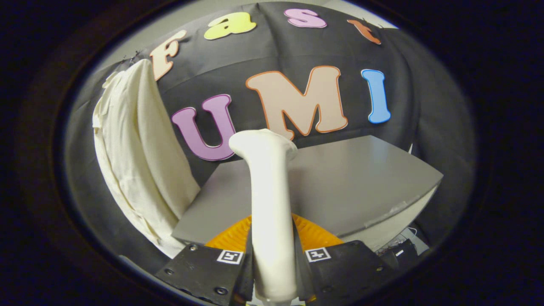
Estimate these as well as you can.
Measured from the camera, pixel (321, 142) is 54.3 cm away.
Of pixel (366, 85) and pixel (204, 221), the camera is farther from pixel (366, 85).
The depth at pixel (236, 177) is 32.1 cm.
The actual distance between pixel (204, 221) and pixel (236, 177) is close to 15.1 cm.
From the lens, pixel (222, 146) is about 54.6 cm away.
Between pixel (312, 104) and pixel (197, 197), the greater distance from the camera belongs to pixel (312, 104).
